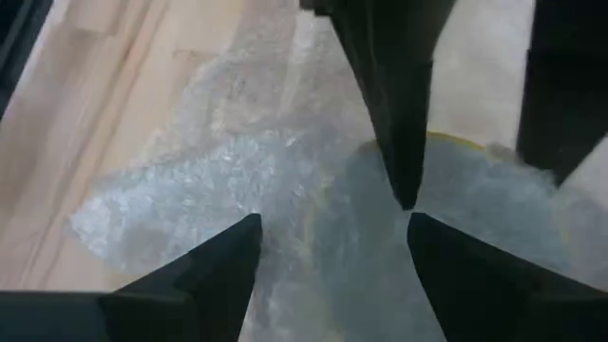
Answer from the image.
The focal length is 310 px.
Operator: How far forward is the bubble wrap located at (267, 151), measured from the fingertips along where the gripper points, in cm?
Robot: 10.6 cm
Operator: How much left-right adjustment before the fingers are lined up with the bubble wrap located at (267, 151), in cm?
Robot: 3.6 cm left
